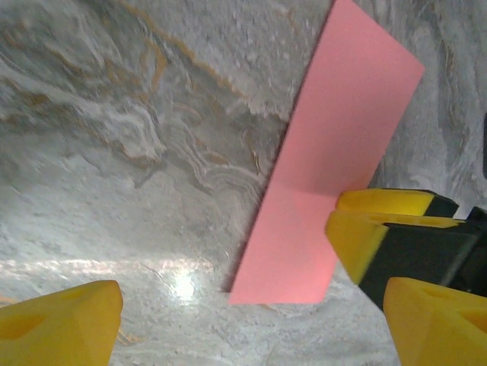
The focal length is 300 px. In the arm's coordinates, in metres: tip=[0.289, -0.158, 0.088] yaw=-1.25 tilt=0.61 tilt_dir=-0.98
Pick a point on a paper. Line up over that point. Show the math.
Paper: pixel (362, 78)
Going straight down, the gripper lands at: (169, 217)
Gap right in the image: about 0.140 m
Gap up in the image: about 0.069 m
Image right, in the arm's axes = (cos(yaw), sin(yaw)) = (cos(-1.25), sin(-1.25)) = (0.315, -0.949)
Image up, in the arm's axes = (-sin(yaw), cos(yaw)) = (0.949, 0.315)
Move = gap right * image right + gap up * image up = 0.140 * (0.315, -0.949) + 0.069 * (0.949, 0.315) = (0.110, -0.111) m
Target = tip + move = (0.289, -0.158) + (0.110, -0.111) = (0.399, -0.269) m
Length of the move = sqrt(0.110^2 + (-0.111)^2) = 0.156 m
Lined up before moving (within 0.02 m)? 0.156 >= 0.02, so no
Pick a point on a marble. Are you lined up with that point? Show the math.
Marble: pixel (146, 110)
Going straight down, the gripper lands at: (169, 217)
Gap right in the image: about -0.007 m
Gap up in the image: about 0.054 m
Image right, in the arm's axes = (cos(yaw), sin(yaw)) = (cos(-1.25), sin(-1.25)) = (0.315, -0.949)
Image up, in the arm's axes = (-sin(yaw), cos(yaw)) = (0.949, 0.315)
Move = gap right * image right + gap up * image up = -0.007 * (0.315, -0.949) + 0.054 * (0.949, 0.315) = (0.049, 0.024) m
Target = tip + move = (0.289, -0.158) + (0.049, 0.024) = (0.338, -0.134) m
Length of the move = sqrt(0.049^2 + 0.024^2) = 0.055 m
Lined up (within 0.02 m)? 0.055 >= 0.02, so no
